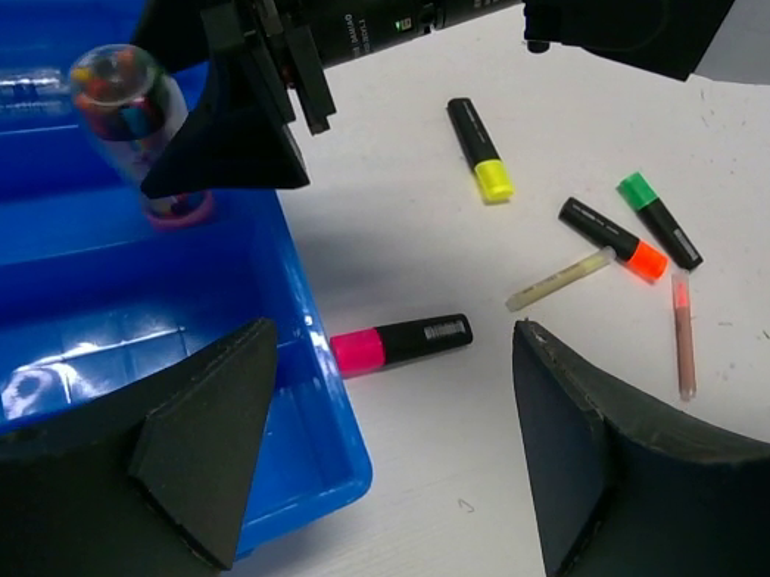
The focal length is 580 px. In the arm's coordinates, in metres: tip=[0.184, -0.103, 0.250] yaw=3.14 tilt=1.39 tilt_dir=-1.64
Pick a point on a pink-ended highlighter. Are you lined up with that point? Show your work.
Pink-ended highlighter: at (424, 336)
Spot straight below the gripper: (268, 473)
Error right in the picture ≈ 0.095 m
Error up in the picture ≈ 0.095 m
Picture right, in the arm's axes = (cos(yaw), sin(yaw)) = (cos(3.14), sin(3.14)) = (-1.000, 0.002)
Picture up, in the arm's axes = (-sin(yaw), cos(yaw)) = (-0.002, -1.000)
Move = error right × picture right + error up × picture up = 0.095 × (-1.000, 0.002) + 0.095 × (-0.002, -1.000) = (-0.095, -0.095) m
Goal = tip + move = (0.184, -0.103) + (-0.095, -0.095) = (0.089, -0.198) m
Distance to move = √((-0.095)² + (-0.095)²) = 0.134 m
Lined up (within 0.02 m)? 0.134 ≥ 0.02, so no
